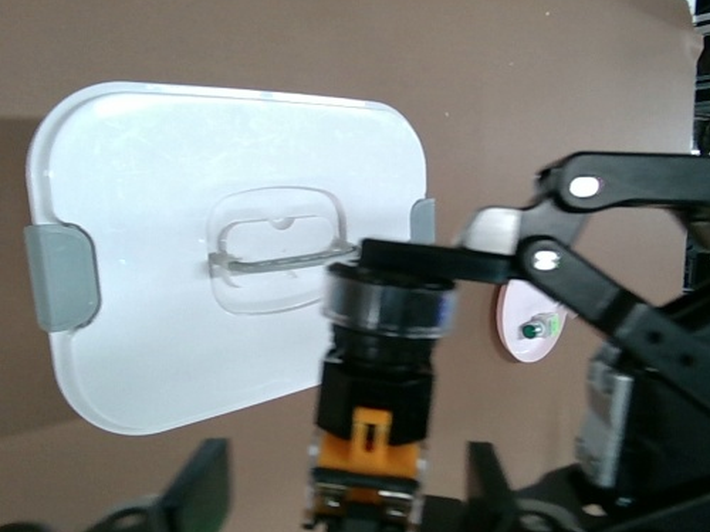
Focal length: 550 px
Q: Which vertical way does the arm shift, in its camera's picture, to aim straight at the switch at (x=372, y=410)?
A: up
Q: What side-to-side motion aligns the claw with the switch at (x=372, y=410) in millimetres?
A: right: 9
Q: Where's the box at (x=162, y=253) relative to you, gripper frame, all three ways in millimetres?
A: left: 136, then up: 58, then forward: 212
